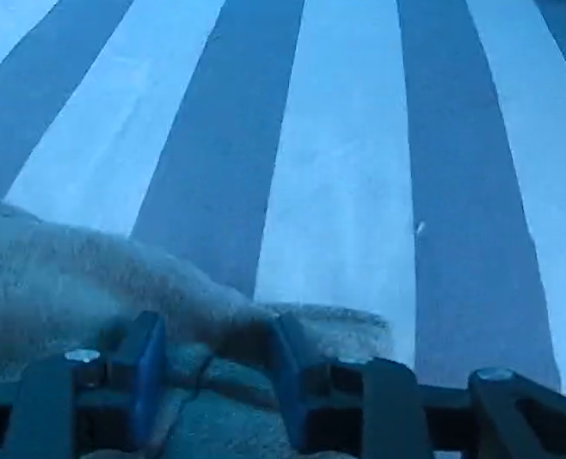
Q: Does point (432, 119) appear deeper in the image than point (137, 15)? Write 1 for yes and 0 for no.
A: 0
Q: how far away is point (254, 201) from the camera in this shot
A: 21.6 cm
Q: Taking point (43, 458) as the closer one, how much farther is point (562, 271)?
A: 13.6 cm
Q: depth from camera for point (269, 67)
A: 27.7 cm
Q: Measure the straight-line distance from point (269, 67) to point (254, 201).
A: 8.7 cm
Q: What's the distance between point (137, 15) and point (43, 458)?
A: 27.5 cm
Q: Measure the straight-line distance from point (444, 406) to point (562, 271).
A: 13.2 cm
